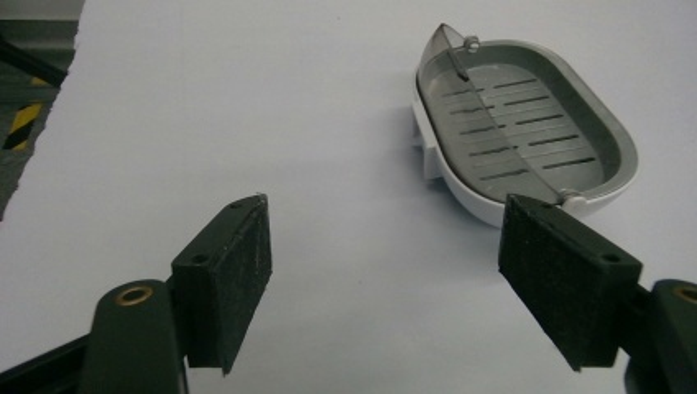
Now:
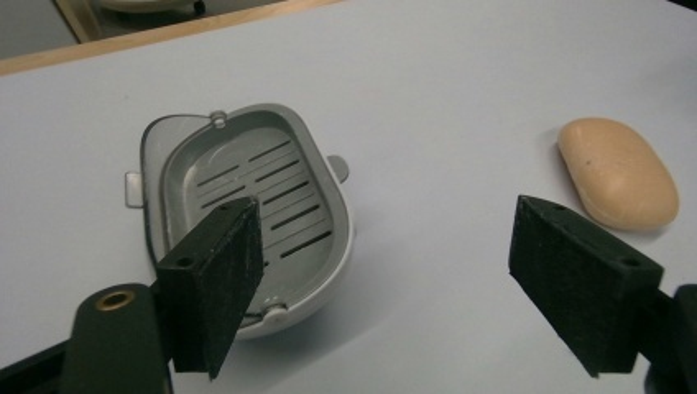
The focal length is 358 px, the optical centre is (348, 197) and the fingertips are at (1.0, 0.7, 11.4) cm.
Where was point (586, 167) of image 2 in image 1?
out of view
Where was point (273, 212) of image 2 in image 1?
[530, 131]
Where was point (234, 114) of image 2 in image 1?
[487, 43]
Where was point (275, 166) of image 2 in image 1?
[523, 97]
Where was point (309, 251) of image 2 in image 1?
[575, 169]
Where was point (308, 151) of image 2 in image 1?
[576, 86]
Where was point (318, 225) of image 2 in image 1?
[579, 151]
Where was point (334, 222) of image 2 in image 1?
[617, 152]
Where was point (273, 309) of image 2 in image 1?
[575, 196]
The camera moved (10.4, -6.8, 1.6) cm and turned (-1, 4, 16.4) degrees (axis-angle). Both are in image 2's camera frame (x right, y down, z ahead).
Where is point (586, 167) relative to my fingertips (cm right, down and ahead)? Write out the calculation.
In image 1: out of view, so can't triangulate
Estimated depth ≈ 22.0 cm
Right of the camera ≈ 14.8 cm
Down from the camera ≈ -1.9 cm
From the fingertips = (right, down, depth) - fingertips = (14.8, -1.9, 22.0) - (1.0, 0.7, 11.4) = (13.8, -2.6, 10.6) cm
Would closing now pinch that exact spot? no
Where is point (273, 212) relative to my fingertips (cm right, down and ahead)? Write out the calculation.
In image 1: (530, 131)
Lens distortion: small
Corrected for the turn = (530, 131) rotated by (1, -4, -16.4) degrees = (475, 83)
Disparity in x = 475 - 273 = 202 px
Pixels from centre = 475 - 348 = 127 px
Depth = (focal length * move right - pixels from centre * move ahead) / disparity = (358 * 10.4 - 127 * 1.6) / 202 = (3723.2 - 203.2) / 202 = 3520 / 202 = 17.4 cm
Right of the camera = (x - centre x) * depth / focal length = (273 - 348) * 17.4 / 358 = -3.6 cm
Down from the camera = (y - centre y) * depth / focal length = (212 - 197) * 17.4 / 358 = 0.7 cm
From the fingertips = (right, down, depth) - fingertips = (-3.6, 0.7, 17.4) - (1.0, 0.7, 11.4) = (-4.6, 0.0, 6.0) cm
Would closing now pinch that exact spot? no
